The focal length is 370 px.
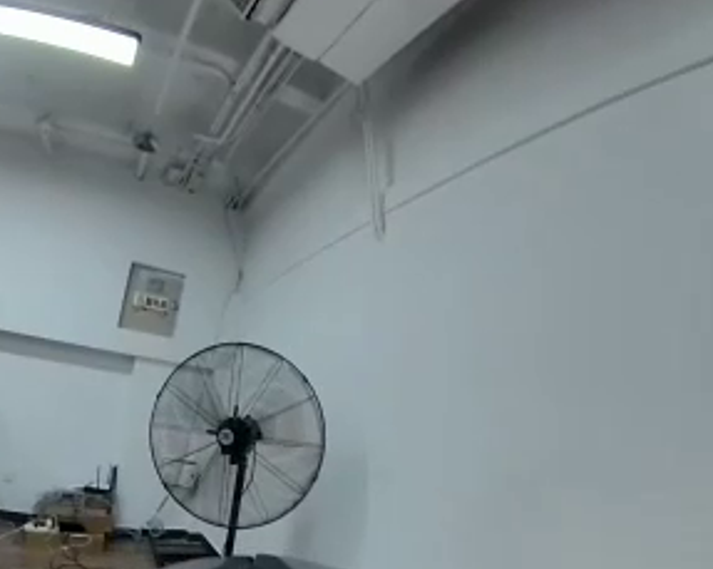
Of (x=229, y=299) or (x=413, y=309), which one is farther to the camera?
(x=229, y=299)

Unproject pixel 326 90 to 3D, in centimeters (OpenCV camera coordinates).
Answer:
(-14.5, -125.5, 241.8)

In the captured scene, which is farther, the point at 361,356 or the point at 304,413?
the point at 361,356

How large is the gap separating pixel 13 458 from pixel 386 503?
253.6 centimetres

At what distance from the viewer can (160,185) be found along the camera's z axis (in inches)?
113.79

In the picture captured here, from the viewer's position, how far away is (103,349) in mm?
2293

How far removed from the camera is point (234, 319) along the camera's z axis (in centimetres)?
284.6

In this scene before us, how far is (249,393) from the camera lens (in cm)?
140.4

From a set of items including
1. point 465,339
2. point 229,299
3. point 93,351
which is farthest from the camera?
point 229,299

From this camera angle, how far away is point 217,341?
114.16 inches

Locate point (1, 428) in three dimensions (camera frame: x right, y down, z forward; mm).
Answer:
(-2400, 889, 1684)

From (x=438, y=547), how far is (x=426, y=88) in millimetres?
1902

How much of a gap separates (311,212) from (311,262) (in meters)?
0.359

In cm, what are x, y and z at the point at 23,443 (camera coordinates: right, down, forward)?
(-227.4, 102.0, 175.9)

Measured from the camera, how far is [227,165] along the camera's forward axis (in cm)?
291.3

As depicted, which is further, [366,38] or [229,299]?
[229,299]

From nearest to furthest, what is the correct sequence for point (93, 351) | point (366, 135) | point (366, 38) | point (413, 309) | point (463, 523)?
point (463, 523), point (413, 309), point (366, 38), point (366, 135), point (93, 351)

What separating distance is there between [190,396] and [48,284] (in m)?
1.750

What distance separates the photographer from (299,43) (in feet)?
5.606

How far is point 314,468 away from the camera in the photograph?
4.111 feet

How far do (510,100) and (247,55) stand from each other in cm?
157.0

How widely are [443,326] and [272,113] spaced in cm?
201.1

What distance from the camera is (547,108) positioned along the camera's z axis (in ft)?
4.119
